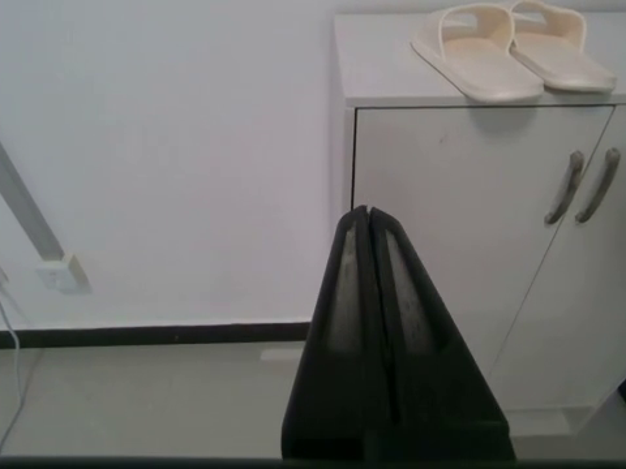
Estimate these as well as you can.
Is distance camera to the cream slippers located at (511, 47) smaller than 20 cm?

No

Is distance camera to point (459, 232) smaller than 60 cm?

Yes

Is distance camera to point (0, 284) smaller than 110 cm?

Yes

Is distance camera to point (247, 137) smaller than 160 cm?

Yes

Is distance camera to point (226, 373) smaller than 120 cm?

Yes

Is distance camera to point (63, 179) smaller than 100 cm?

Yes

